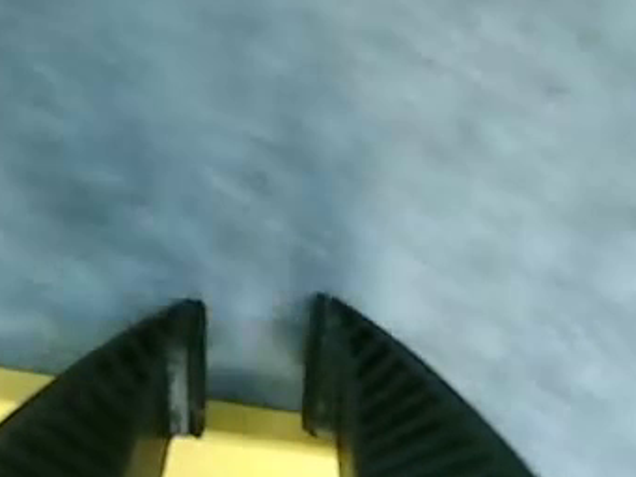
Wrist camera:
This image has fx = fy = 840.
Query: Can you tell how far the spot at (118, 379) is from the camera?
Result: The spot at (118, 379) sits about 102 mm away.
Query: i need the depth for the spot at (401, 332)
Result: I'd say 123 mm.
Query: What is the distance between the camera and the spot at (495, 463)?
Result: Approximately 94 mm.
